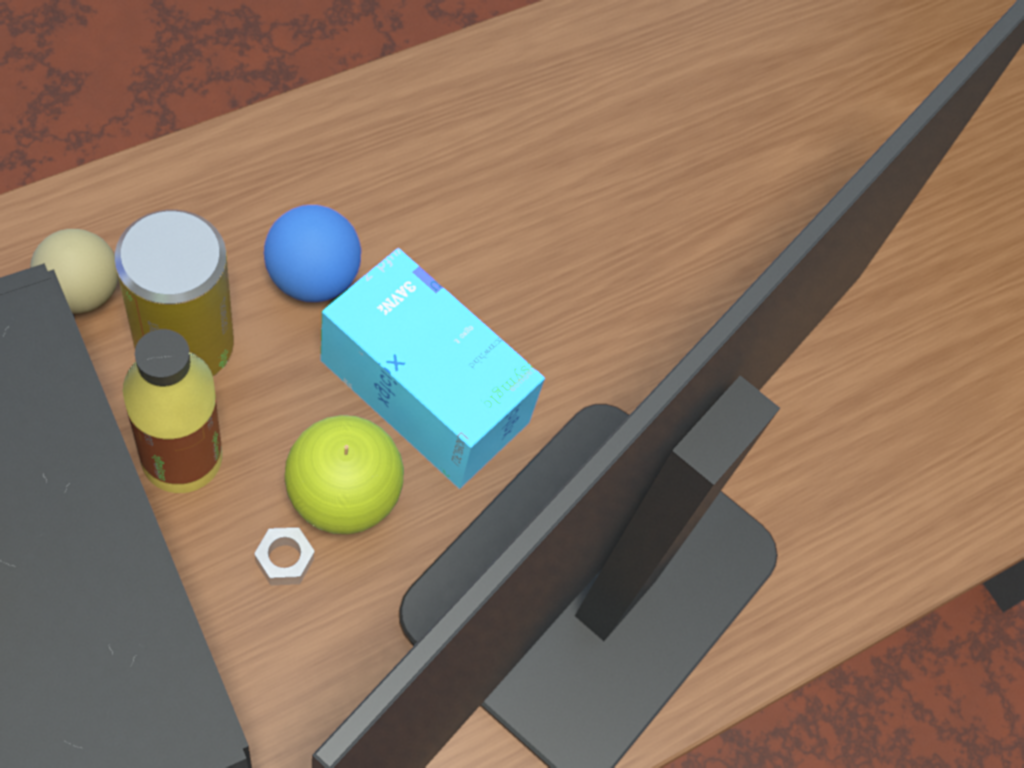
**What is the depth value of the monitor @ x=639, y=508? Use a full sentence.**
The monitor @ x=639, y=508 sits 73.8 centimetres from the camera.

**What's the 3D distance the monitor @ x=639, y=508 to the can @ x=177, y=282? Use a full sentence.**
In the real scene, the monitor @ x=639, y=508 and the can @ x=177, y=282 are separated by 31.5 centimetres, point to point.

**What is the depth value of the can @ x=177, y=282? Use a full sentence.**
Seen from the camera, the can @ x=177, y=282 lies at a depth of 85.1 centimetres.

